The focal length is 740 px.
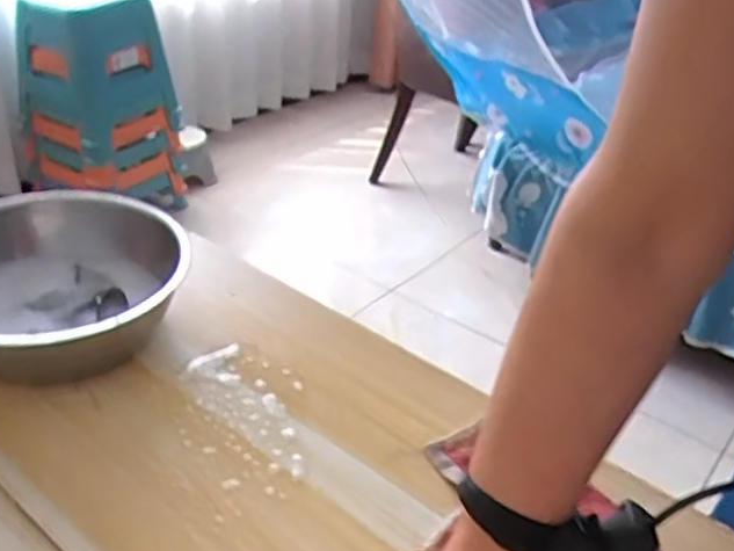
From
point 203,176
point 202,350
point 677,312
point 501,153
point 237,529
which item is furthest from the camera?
point 203,176

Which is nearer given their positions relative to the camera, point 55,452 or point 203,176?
point 55,452

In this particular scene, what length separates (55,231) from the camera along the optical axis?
0.86 metres

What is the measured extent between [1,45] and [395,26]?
52.56 inches

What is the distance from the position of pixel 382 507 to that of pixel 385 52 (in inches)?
91.88

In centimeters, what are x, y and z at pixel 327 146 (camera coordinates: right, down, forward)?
(-13.5, -43.5, 252.4)

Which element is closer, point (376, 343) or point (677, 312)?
point (677, 312)

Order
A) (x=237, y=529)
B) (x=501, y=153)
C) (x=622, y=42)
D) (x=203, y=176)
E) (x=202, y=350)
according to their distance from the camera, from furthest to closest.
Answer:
(x=203, y=176), (x=622, y=42), (x=501, y=153), (x=202, y=350), (x=237, y=529)

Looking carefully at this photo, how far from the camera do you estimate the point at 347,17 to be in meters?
2.83

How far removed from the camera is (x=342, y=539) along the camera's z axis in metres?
0.59

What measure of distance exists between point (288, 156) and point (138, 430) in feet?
6.24

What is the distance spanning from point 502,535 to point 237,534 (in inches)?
10.49

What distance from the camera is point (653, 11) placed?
0.30 meters

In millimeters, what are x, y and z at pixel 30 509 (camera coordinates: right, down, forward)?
(-273, 190, 582)

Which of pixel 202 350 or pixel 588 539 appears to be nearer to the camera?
pixel 588 539

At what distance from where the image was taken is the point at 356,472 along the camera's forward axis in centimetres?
64.9

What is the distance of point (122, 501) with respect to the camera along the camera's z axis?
59.8cm

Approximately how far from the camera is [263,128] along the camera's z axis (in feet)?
8.62

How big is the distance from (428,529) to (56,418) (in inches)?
13.80

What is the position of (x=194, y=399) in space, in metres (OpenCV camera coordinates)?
(-0.166, 0.119, 0.701)

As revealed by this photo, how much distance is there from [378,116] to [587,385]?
2.34m

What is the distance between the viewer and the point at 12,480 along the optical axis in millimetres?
603

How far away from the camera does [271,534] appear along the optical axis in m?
0.58
